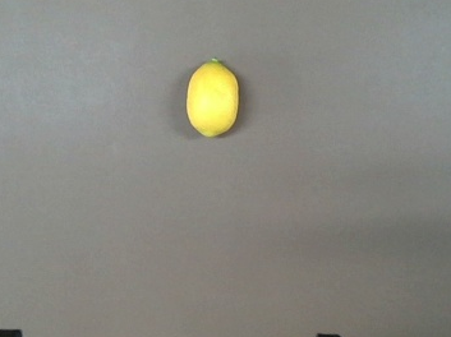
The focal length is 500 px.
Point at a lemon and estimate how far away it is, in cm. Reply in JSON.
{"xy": [212, 105], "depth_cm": 56.4}
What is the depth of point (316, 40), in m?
0.61
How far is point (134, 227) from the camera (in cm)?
64.2
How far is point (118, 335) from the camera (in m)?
0.66
